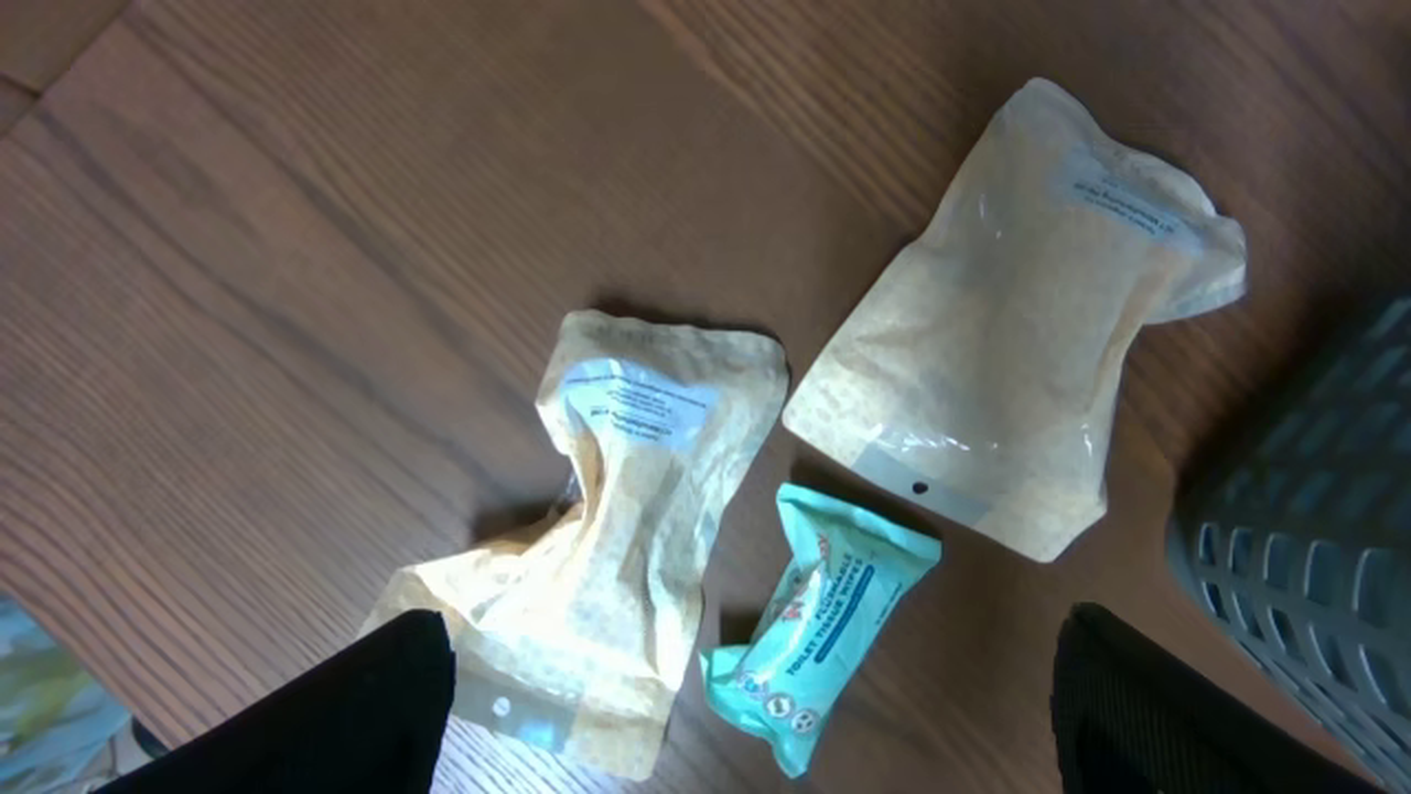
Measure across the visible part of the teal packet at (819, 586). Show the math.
Real span ≈ 12.0 cm
Edge pixels: (733, 724), (867, 512)
Apparent span = sqrt((867 - 733)^2 + (724 - 512)^2) = 251 px
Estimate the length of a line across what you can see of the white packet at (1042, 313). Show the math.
Real span ≈ 20.7 cm
Edge pixels: (915, 502), (1149, 157)
Apparent span = sqrt((1149 - 915)^2 + (502 - 157)^2) = 417 px
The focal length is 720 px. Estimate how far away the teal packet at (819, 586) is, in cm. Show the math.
Distance = focal length * real span / apparent span = 720 * 12.0 / 251 = 34.4 cm
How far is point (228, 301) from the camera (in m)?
0.374
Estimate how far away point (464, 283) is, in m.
0.373
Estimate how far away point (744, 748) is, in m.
0.365
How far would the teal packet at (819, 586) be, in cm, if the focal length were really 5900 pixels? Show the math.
Distance = focal length * real span / apparent span = 5900 * 12.0 / 251 = 282.1 cm
